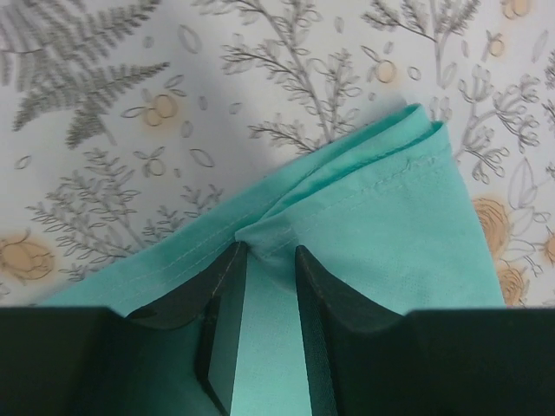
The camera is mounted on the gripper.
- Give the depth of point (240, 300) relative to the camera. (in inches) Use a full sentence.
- Measured from the camera, point (240, 300) is 5.2 inches away.
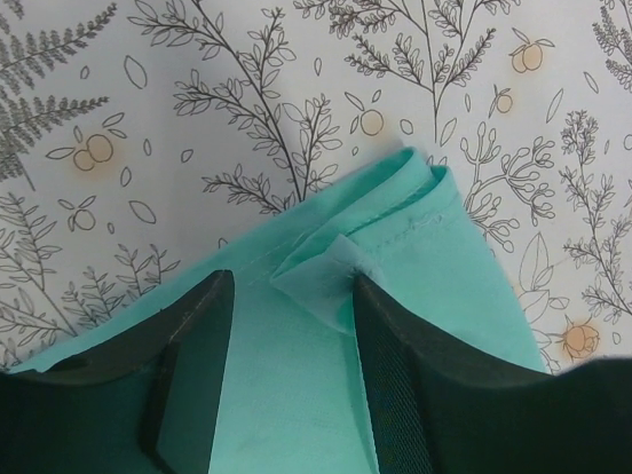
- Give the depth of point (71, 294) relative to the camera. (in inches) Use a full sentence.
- Measured from the camera, point (71, 294) is 5.8 inches away.
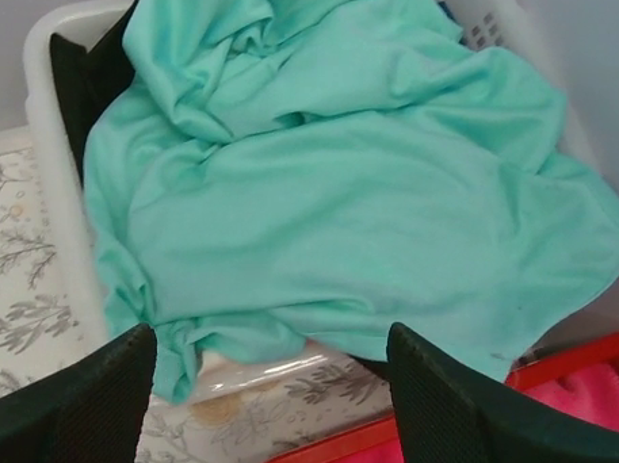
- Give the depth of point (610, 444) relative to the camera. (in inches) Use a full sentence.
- Measured from the camera, point (610, 444) is 2.7 inches away.
